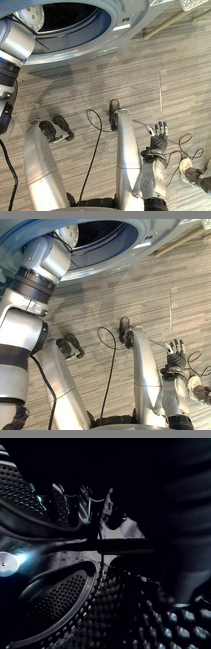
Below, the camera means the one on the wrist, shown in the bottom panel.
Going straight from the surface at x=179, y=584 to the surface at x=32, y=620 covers 46.8 cm.
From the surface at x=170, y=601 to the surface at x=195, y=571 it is 3.4 cm.
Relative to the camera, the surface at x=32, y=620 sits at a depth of 39.9 cm.
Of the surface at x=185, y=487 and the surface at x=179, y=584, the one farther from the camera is the surface at x=179, y=584.
